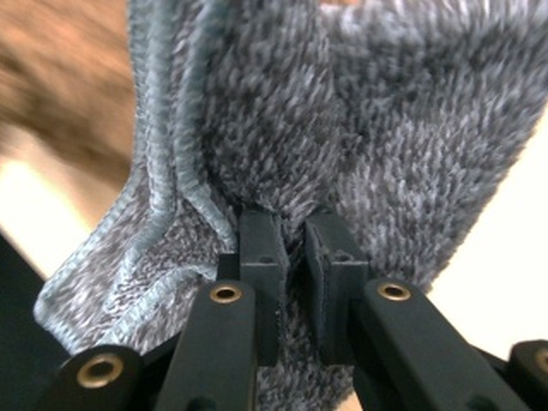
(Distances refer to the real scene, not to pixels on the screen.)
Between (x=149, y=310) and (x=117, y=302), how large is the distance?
1.4cm

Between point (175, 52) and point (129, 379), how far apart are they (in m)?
0.065

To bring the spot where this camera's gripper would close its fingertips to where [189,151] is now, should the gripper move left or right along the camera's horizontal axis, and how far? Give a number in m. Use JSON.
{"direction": "left", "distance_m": 0.024}

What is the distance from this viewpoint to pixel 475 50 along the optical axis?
3.58 inches

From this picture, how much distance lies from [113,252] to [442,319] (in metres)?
0.101

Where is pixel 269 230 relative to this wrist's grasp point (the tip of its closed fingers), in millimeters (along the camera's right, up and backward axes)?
(-4, 1, 23)

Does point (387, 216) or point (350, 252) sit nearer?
point (350, 252)

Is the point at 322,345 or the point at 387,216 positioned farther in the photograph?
the point at 387,216

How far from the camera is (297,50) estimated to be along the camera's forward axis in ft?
0.284

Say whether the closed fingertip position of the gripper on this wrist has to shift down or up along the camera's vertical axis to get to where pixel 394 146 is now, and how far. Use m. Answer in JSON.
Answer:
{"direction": "up", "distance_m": 0.023}

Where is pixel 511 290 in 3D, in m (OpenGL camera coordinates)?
(0.115, -0.041, -0.186)

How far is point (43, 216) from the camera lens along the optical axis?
0.579 feet

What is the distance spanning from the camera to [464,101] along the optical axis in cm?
9.7

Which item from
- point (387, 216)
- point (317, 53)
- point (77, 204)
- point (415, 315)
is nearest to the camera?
point (415, 315)

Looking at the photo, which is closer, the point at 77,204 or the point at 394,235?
the point at 394,235

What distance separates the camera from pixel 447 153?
0.333ft

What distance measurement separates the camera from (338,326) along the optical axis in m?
0.080

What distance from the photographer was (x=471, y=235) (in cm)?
19.2

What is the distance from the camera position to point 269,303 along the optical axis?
0.077 meters

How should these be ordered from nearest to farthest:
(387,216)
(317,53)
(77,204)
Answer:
(317,53)
(387,216)
(77,204)

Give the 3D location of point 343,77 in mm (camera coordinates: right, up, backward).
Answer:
(18, 32, -96)

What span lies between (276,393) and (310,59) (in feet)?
0.276

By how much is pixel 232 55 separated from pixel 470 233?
0.528 ft

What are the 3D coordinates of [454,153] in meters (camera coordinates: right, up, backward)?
(0.048, 0.014, -0.101)

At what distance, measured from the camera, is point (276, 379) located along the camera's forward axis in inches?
3.76

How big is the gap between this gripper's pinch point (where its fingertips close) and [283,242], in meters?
0.014
